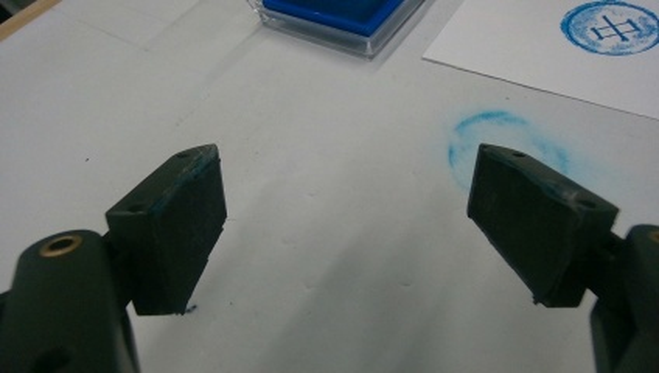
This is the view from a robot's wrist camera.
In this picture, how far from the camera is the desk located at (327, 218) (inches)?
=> 5.6 in
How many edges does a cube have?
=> A cube has twelve edges.
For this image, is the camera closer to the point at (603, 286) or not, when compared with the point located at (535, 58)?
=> yep
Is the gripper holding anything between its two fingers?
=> No, the space between the fingers is empty.
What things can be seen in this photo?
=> There are two dark gripper fingers, a blue item in a clear plastic case, a piece of paper with a round blue stamp mark, and a blue smudge on a white surface.
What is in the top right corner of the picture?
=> White paper with a blue stamped mark
